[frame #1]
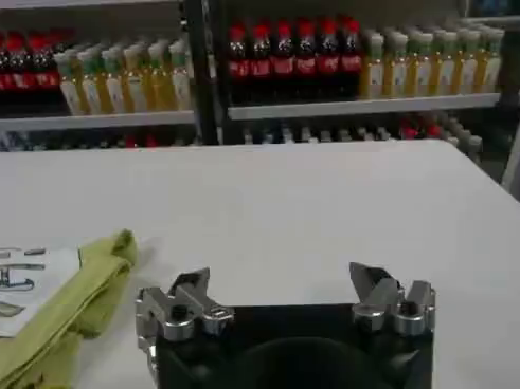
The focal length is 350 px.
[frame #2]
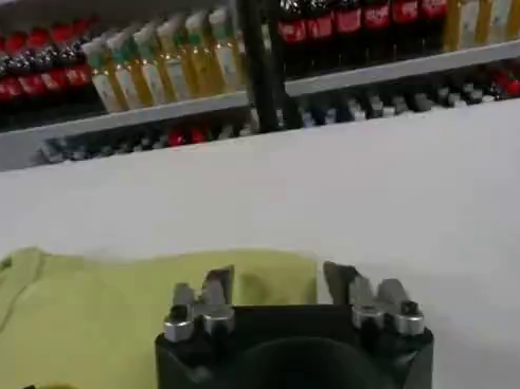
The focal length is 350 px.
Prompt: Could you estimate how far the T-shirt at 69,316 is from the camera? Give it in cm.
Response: approx. 26.7 cm

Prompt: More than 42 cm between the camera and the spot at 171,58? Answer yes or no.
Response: yes

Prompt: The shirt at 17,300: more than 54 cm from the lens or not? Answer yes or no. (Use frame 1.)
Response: no

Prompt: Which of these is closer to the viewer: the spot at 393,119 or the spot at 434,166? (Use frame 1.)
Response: the spot at 434,166

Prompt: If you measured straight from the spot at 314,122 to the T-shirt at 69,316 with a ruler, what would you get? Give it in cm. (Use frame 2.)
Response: approx. 95.4 cm

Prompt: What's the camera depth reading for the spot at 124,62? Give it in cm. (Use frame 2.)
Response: approx. 99.3 cm

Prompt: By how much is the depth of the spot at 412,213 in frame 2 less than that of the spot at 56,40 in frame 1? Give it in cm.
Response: 90.4 cm

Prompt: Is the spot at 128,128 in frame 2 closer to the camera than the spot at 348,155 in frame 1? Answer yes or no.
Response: no

